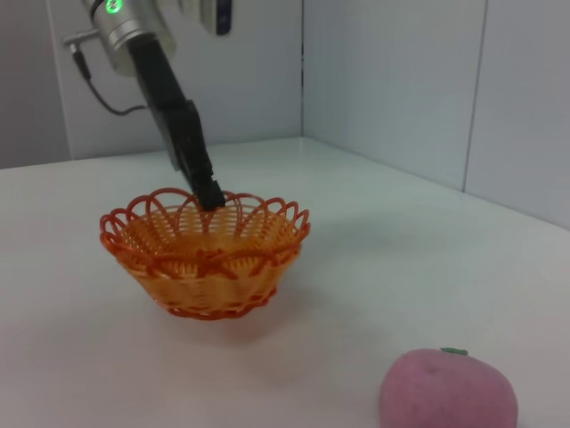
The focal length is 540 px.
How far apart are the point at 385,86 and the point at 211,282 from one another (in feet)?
1.75

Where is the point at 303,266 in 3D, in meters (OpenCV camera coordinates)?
(0.011, 0.043, 0.460)

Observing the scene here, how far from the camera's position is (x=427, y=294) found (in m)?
0.41

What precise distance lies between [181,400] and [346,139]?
633 millimetres

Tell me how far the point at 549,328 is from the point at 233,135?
2.188 feet

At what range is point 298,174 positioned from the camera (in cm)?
74.3

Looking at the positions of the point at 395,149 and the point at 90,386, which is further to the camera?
the point at 395,149

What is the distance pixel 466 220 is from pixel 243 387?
347 mm

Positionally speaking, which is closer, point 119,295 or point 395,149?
point 119,295

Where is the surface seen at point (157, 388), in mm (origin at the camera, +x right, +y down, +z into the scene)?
(-76, 98, 308)

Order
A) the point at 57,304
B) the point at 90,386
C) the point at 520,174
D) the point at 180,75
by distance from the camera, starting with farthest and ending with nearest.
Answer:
the point at 180,75 > the point at 520,174 > the point at 57,304 > the point at 90,386

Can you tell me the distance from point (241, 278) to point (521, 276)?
0.25 meters

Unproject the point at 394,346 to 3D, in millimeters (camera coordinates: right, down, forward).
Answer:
(66, 84, 347)

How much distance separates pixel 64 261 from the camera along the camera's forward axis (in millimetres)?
470

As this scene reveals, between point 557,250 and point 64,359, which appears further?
point 557,250

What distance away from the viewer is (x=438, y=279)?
0.44 meters

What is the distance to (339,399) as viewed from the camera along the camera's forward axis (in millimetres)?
298

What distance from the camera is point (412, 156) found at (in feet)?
2.41

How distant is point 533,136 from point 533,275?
18.1 cm

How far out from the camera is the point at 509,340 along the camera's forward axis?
35.4cm

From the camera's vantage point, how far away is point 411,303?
1.311 ft

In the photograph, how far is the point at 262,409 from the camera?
29.1 centimetres

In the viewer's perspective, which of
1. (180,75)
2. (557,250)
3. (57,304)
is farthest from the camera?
(180,75)
